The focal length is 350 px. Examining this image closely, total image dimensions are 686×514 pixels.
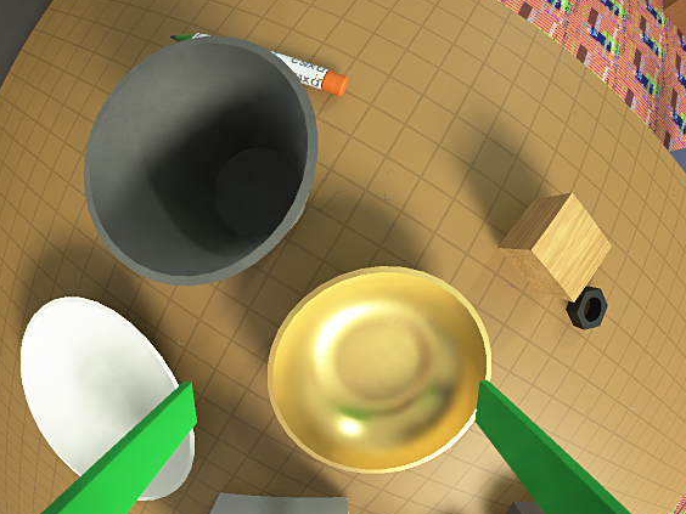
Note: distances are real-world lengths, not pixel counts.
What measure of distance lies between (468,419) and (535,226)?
112 mm

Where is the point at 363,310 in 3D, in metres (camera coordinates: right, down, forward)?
(0.011, 0.030, 0.198)

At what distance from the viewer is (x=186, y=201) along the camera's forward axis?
0.163 m

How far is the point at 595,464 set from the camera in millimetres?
213

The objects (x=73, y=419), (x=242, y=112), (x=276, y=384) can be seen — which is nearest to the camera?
(x=242, y=112)

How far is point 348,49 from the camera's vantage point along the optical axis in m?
0.195

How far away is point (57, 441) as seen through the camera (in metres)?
0.181

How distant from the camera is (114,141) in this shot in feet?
0.351

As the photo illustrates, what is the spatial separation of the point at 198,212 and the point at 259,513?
0.655 ft

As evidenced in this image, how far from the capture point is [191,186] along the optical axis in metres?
0.169

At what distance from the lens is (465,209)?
0.201 metres

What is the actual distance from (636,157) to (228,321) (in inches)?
12.63

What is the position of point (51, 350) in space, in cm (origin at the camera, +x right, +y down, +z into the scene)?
(-21.3, 6.9, 19.0)

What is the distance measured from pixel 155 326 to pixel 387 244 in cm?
15.6

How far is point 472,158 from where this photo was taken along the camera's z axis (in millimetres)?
199

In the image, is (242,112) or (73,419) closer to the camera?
(242,112)

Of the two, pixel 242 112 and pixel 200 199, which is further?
pixel 200 199
